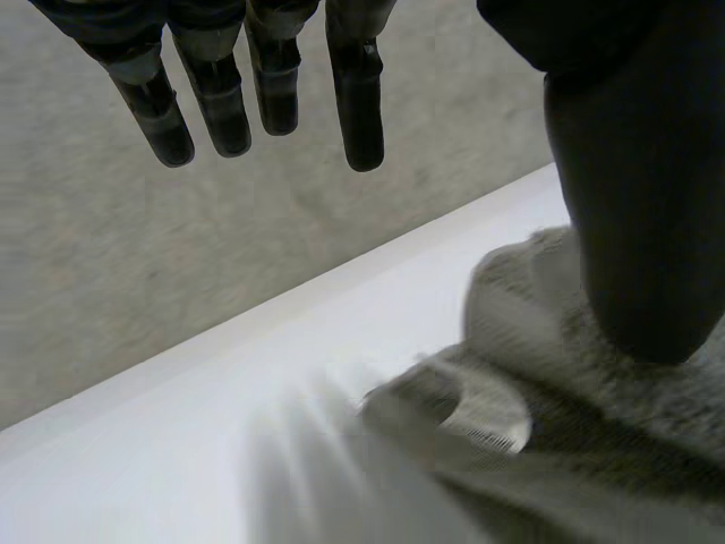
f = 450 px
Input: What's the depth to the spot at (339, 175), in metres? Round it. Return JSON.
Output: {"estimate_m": 0.67}
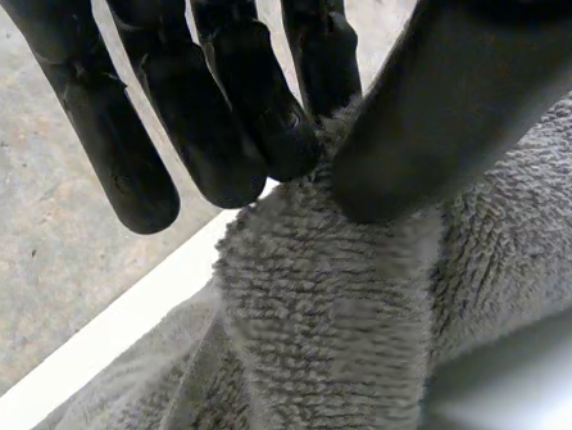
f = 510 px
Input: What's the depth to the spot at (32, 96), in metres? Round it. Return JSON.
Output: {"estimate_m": 0.56}
